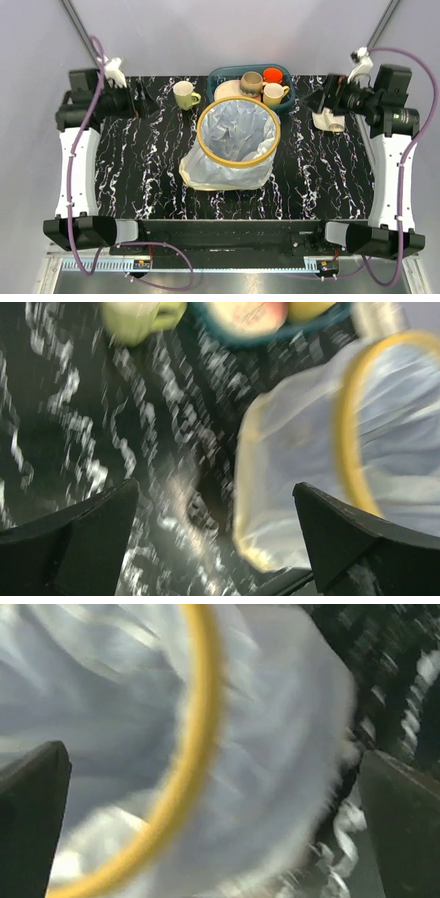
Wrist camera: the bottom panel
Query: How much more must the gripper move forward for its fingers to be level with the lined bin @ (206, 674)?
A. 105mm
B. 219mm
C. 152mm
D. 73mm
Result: A. 105mm
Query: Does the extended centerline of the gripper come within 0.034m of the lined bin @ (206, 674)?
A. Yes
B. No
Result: B. No
